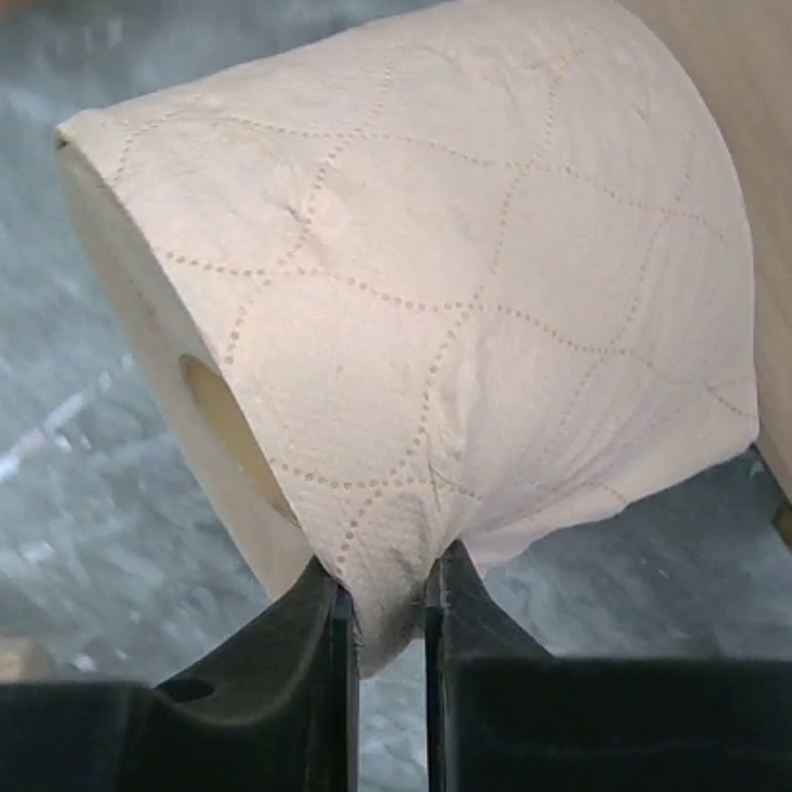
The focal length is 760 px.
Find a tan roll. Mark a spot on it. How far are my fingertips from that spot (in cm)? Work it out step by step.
Where the fingertips would meet: at (419, 544), depth ~ 14.9 cm
Tan roll: at (424, 259), depth ~ 12.5 cm
Forward = object depth - fingertip depth = 12.5 - 14.9 = -2.4 cm
Right of the fingertips ~ 0.1 cm
Down from the fingertips ~ -4.9 cm
Distance = sqrt(forward**2 + right**2 + down**2) = sqrt((-2.4)**2 + 0.1**2 + (-4.9)**2) = 5.5 cm
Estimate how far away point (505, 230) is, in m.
0.133
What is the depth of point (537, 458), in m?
0.141
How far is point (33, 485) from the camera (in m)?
0.315
